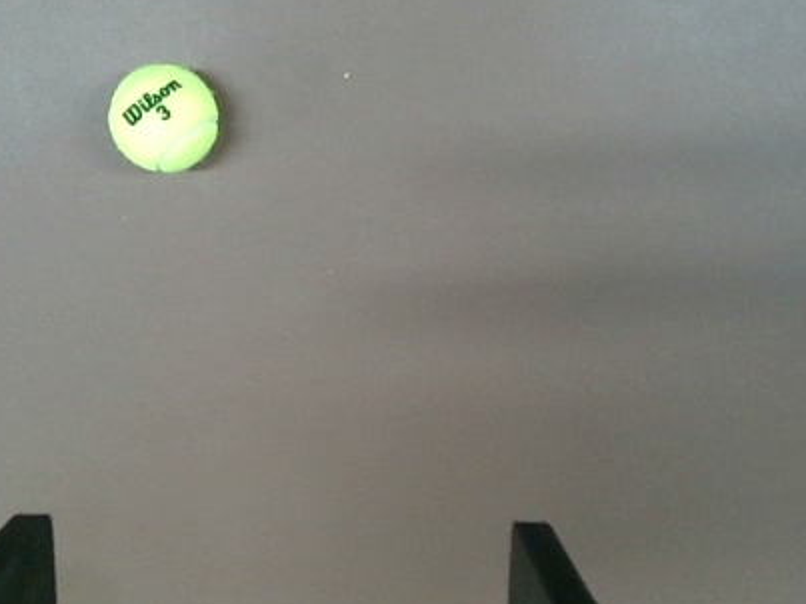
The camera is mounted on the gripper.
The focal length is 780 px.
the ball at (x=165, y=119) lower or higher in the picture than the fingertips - higher
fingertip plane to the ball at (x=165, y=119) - 319 mm
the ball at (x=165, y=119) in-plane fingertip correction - 92 mm left and 128 mm up
